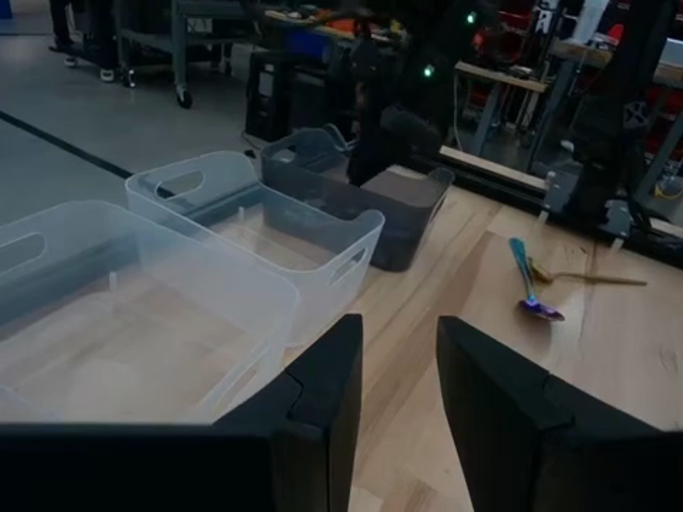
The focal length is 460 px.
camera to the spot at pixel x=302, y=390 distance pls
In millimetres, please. Around 68 millimetres.
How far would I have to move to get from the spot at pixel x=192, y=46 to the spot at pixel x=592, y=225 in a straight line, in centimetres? Around 380.5 centimetres.
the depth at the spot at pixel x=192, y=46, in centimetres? Around 372.2 centimetres.
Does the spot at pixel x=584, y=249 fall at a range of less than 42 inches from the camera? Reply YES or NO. YES.
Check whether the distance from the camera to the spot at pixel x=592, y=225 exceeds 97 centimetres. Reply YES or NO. NO.
